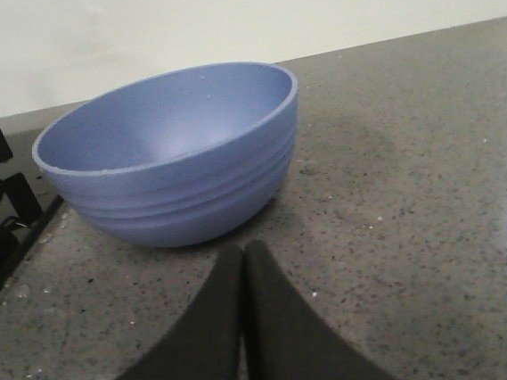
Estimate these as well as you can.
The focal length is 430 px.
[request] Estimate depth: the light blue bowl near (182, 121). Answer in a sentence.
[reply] The camera sees the light blue bowl near (182, 121) at a depth of 32.2 cm.
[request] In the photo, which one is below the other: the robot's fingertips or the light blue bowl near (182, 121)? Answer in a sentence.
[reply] In the photo, the robot's fingertips are below the light blue bowl near (182, 121).
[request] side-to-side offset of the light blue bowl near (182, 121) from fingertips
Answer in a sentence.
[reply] The off-center distance of the light blue bowl near (182, 121) from the gripper centerline is 4.5 cm left.
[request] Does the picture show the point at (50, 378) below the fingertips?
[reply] Yes.
